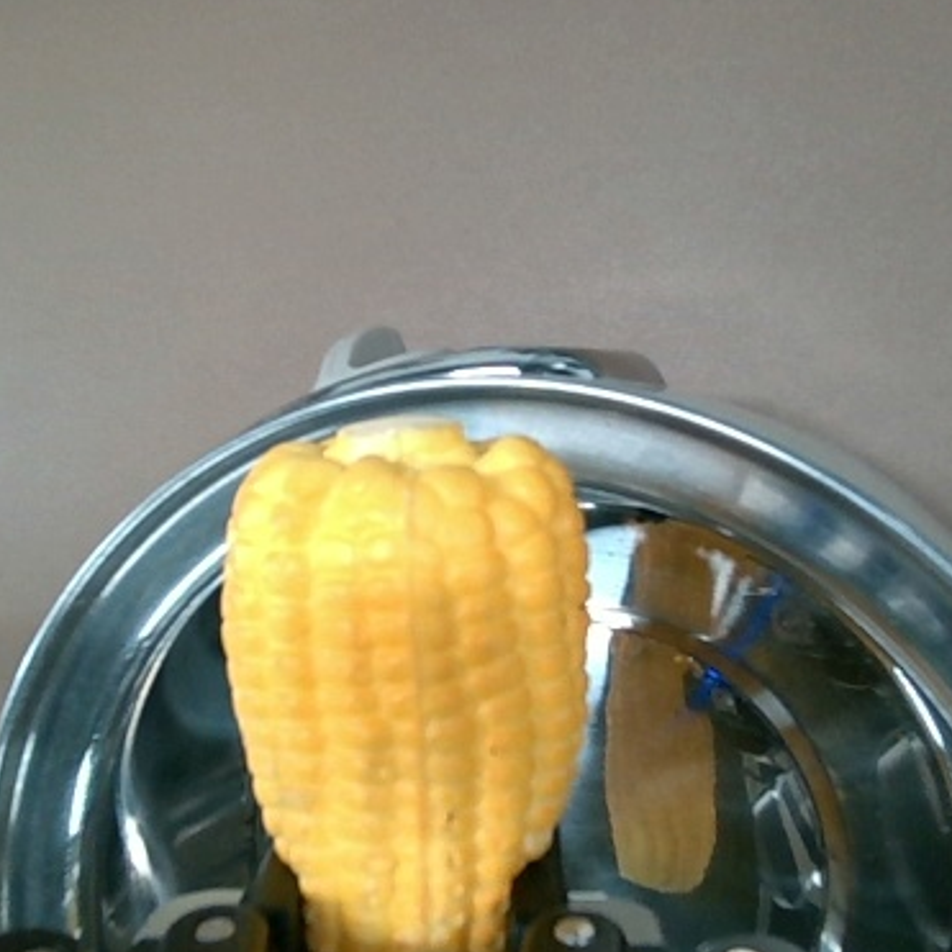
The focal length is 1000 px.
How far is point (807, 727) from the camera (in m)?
0.242
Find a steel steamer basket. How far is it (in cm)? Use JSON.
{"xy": [950, 814], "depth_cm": 21.6}
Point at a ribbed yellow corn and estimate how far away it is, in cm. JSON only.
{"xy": [409, 558], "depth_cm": 11.6}
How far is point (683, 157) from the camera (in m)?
0.298
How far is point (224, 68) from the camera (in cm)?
35.2
